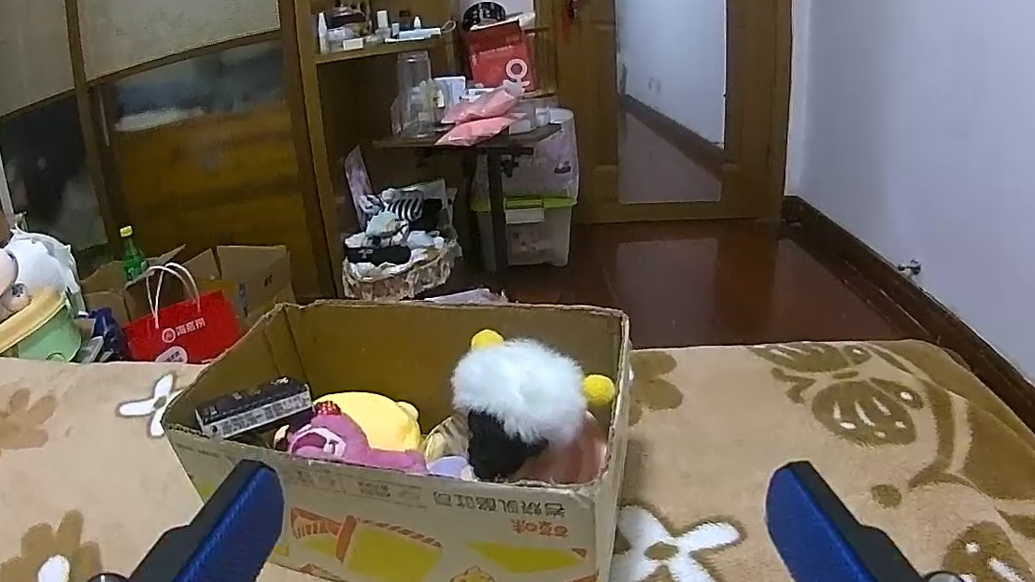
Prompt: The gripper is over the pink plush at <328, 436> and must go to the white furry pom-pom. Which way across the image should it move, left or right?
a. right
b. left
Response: a

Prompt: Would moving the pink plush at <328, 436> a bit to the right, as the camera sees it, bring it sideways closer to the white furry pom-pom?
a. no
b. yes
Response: b

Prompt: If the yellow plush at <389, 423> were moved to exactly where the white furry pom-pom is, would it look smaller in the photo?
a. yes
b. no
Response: b

